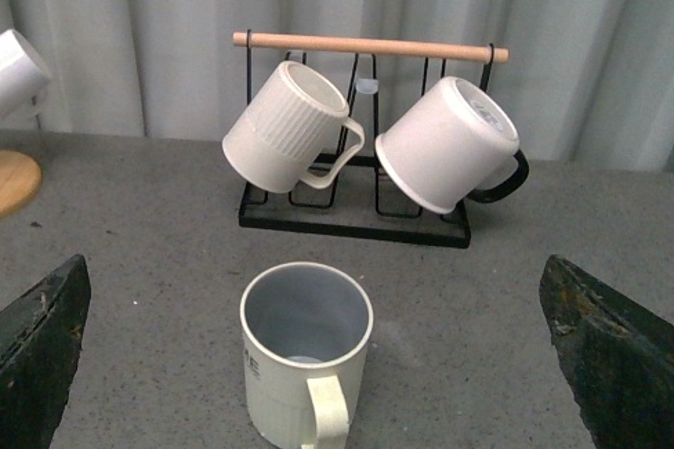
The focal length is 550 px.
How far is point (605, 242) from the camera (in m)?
0.528
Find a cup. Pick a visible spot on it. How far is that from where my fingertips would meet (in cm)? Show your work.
Where the fingertips would meet: pixel (302, 269), depth: about 10.0 cm
Cup: pixel (305, 312), depth: about 39.1 cm
Ahead = object depth - fingertip depth = 39.1 - 10.0 = 29.1 cm
Right of the fingertips: about 2.5 cm
Down from the fingertips: about 9.6 cm
Total distance = sqrt(ahead^2 + right^2 + down^2) = sqrt(29.1^2 + 2.5^2 + 9.6^2) = 30.7 cm
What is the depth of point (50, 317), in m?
0.081
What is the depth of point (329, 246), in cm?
52.3
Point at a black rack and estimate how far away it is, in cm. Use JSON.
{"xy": [363, 205], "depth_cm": 57.3}
